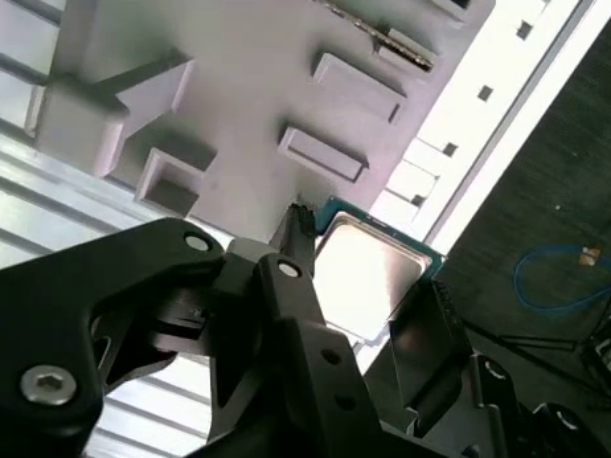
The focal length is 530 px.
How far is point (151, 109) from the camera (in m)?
0.271
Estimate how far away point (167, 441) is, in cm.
48.5
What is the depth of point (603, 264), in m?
1.320
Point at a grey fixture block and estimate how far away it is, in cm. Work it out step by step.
Location: (336, 76)
Edge pixels: (318, 65), (398, 111)
Size in pixels = sqrt((398 - 318)**2 + (111 - 65)**2) = 92 px
Real size ~ 5.5 cm
Depth = focal length * real size / size in pixels = 530 * 5.5 / 92 = 31.7 cm
